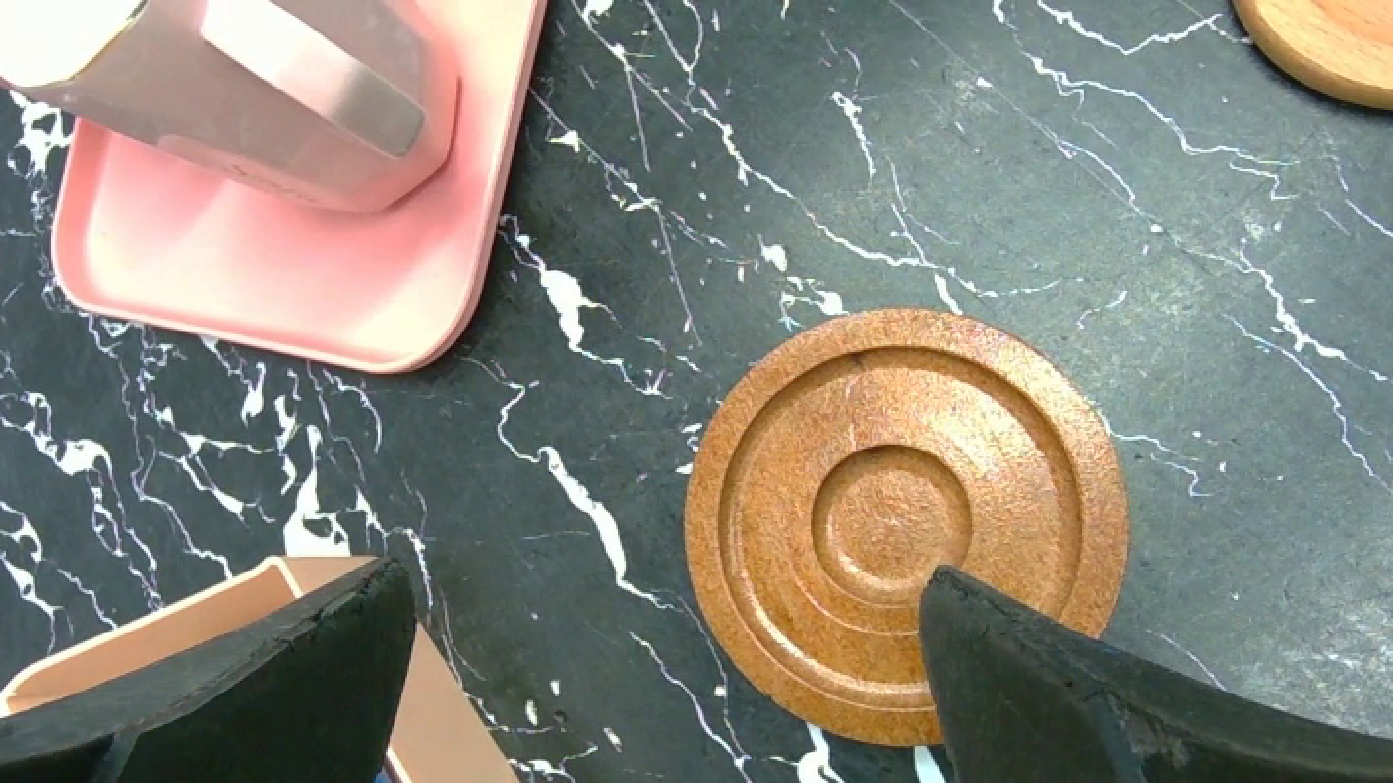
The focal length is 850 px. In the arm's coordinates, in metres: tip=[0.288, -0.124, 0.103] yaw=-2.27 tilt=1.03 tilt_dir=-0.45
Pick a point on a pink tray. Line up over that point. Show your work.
Pink tray: at (191, 254)
Where the gripper would land: (786, 576)
Error right in the picture ≈ -0.240 m
Error up in the picture ≈ 0.126 m
Picture right, in the arm's axes = (cos(yaw), sin(yaw)) = (cos(-2.27), sin(-2.27)) = (-0.644, -0.765)
Picture up, in the arm's axes = (-sin(yaw), cos(yaw)) = (0.765, -0.644)
Move = error right · picture right + error up · picture up = -0.240 · (-0.644, -0.765) + 0.126 · (0.765, -0.644) = (0.251, 0.102) m
New position = tip + move = (0.288, -0.124) + (0.251, 0.102) = (0.539, -0.022) m
Distance to move = √(0.251² + 0.102²) = 0.271 m
Lined up to begin with (within 0.02 m)? 0.271 ≥ 0.02, so no
